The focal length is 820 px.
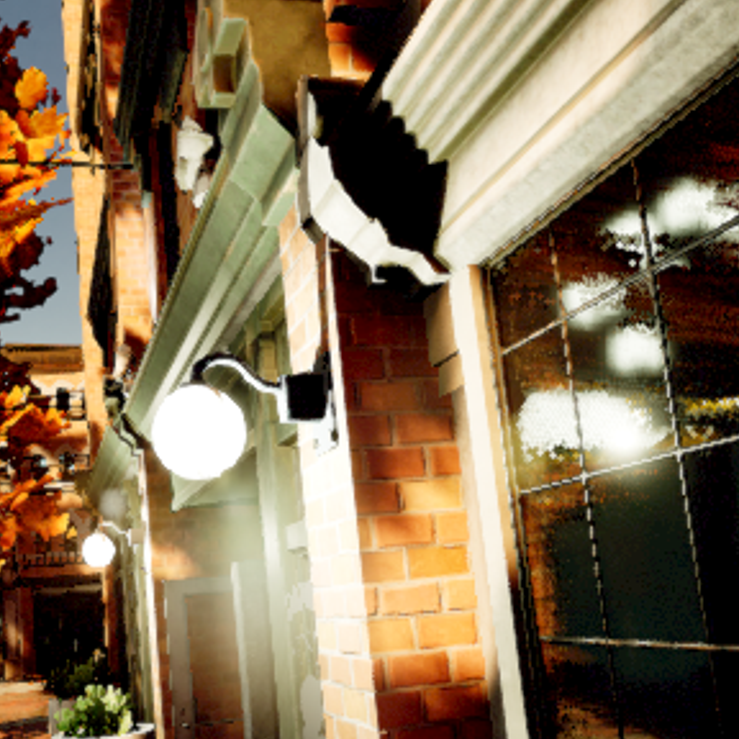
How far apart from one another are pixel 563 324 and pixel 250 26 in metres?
1.52

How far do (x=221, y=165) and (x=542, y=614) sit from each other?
2.21 m

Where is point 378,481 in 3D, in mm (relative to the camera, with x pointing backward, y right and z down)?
(-2637, 15, 368)

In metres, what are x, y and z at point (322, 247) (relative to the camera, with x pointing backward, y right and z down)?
(-2.86, -0.18, -0.39)

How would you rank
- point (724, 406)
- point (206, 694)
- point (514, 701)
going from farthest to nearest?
point (206, 694) > point (514, 701) > point (724, 406)

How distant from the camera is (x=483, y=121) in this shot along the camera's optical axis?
2.44 metres

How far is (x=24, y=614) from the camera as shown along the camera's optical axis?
26.4 meters

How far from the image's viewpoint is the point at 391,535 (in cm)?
260

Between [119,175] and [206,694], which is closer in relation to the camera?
[206,694]

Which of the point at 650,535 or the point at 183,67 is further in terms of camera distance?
the point at 183,67

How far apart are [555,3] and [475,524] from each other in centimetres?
143

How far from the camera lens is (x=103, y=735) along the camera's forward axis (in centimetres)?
725

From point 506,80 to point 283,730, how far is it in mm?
2944

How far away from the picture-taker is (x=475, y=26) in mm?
2248

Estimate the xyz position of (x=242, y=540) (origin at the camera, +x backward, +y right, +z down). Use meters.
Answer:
(-7.39, -1.20, 1.60)

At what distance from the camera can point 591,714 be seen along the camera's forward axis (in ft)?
6.94

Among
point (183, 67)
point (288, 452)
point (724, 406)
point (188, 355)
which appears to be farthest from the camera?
point (183, 67)

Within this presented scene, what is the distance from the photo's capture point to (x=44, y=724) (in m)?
14.0

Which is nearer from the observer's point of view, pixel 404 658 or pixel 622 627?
pixel 622 627

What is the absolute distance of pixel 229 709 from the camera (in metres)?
6.90

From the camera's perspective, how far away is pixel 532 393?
2395 millimetres

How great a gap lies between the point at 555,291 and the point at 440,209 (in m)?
0.52

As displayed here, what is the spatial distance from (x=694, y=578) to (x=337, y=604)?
1.23 m
